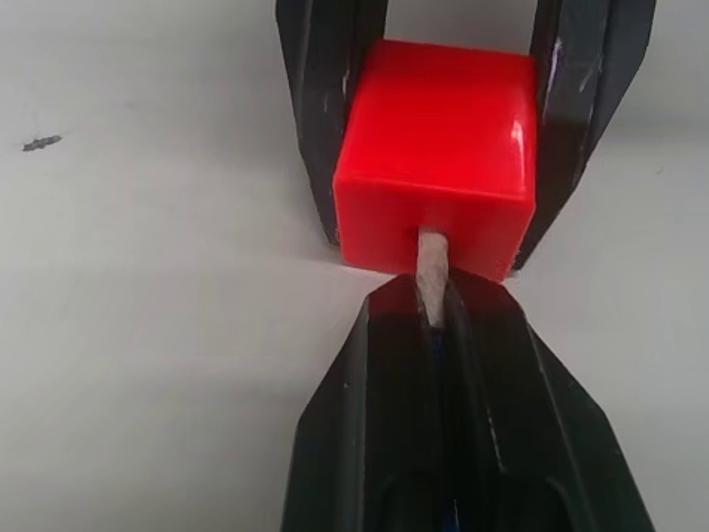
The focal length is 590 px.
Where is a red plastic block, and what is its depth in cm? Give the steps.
Pixel: (438, 154)
Endpoints: (341, 151), (534, 171)
Size in pixels = √((534 - 341)² + (171 - 151)²) = 194 px
True size ≈ 2.9 cm
Depth = focal length · true size / size in pixels = 590 · 2.9 / 194 = 8.8 cm
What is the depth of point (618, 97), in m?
0.090
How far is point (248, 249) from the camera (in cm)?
11.3
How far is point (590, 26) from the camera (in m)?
0.088
